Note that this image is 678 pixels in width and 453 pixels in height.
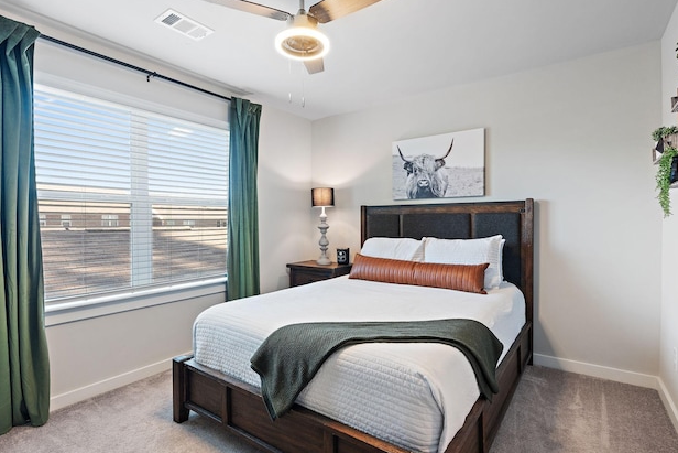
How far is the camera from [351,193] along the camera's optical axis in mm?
4211

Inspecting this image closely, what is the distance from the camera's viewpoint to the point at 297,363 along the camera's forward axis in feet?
5.44

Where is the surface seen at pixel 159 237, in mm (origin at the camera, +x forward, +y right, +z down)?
(3079, -1530, 94)

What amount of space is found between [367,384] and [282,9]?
2160 millimetres

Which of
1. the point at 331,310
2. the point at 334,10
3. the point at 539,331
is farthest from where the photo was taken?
the point at 539,331

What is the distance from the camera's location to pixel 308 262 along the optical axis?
4.21 m

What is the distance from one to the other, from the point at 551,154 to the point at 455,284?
4.59ft

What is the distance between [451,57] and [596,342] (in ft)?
8.29

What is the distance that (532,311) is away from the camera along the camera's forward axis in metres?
3.09

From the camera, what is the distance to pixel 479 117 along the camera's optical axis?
3365mm

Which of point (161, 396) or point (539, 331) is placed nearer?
point (161, 396)

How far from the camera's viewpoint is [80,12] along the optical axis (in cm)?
226

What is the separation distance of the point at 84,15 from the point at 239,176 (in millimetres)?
1627

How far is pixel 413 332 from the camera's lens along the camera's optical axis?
1701mm

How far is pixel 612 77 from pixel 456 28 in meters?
1.37

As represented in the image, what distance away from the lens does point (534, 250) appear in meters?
3.10

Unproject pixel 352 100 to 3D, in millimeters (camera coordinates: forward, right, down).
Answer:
(3874, 147, -1337)

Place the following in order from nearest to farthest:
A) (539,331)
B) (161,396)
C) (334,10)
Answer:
(334,10) < (161,396) < (539,331)

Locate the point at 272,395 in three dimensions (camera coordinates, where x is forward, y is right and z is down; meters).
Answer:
(1.68, -0.31, 0.79)

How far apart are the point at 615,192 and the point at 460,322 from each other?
188 centimetres

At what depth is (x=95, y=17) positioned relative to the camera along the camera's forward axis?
2.31m

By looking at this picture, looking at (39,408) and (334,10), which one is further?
(39,408)

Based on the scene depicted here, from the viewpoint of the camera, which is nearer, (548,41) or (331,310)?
(331,310)
